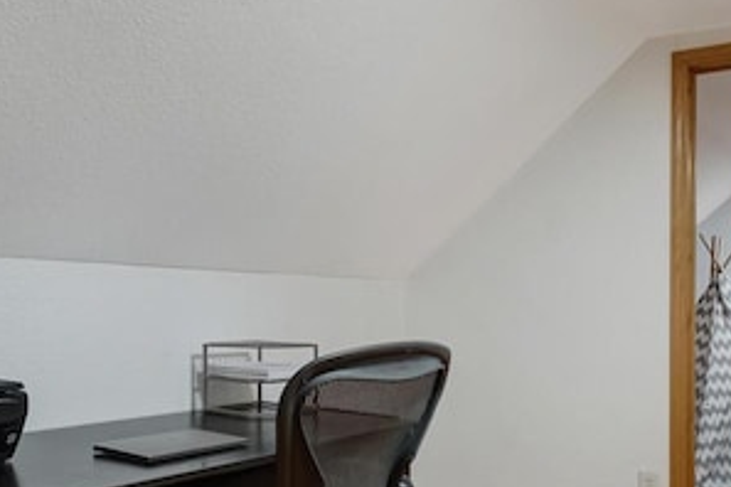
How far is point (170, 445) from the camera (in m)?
1.792
